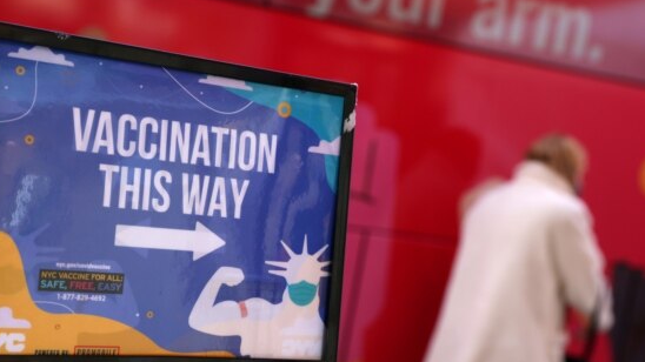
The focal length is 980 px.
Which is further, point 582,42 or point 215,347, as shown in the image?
point 582,42

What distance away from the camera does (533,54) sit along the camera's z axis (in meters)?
3.15

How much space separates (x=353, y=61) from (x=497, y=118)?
21.2 inches

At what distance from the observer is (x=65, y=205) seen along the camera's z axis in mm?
1035

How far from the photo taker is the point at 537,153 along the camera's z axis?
2.85 m

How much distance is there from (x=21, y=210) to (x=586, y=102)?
8.31 ft

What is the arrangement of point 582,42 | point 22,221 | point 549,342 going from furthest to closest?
point 582,42, point 549,342, point 22,221

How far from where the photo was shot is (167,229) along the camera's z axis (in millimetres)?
1092

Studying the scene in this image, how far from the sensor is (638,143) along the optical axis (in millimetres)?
3338

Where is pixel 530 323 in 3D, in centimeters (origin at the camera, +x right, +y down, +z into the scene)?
(57, 39, 268)

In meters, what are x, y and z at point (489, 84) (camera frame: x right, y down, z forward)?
(0.53, -0.31, 3.11)

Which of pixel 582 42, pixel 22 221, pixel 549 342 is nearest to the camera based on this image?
pixel 22 221

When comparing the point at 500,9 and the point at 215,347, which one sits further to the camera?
the point at 500,9

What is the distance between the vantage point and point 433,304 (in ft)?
10.2

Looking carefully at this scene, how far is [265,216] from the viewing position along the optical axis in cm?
114

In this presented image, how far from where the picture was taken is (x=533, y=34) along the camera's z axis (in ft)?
10.3

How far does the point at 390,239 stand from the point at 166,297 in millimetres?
1932

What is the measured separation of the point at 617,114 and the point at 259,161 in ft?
7.85

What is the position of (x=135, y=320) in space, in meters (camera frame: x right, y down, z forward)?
(-0.20, 0.15, 1.07)

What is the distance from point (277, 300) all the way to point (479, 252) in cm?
171

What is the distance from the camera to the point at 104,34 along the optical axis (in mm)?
2633

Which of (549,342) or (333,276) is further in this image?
(549,342)

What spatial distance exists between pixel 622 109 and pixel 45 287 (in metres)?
2.62
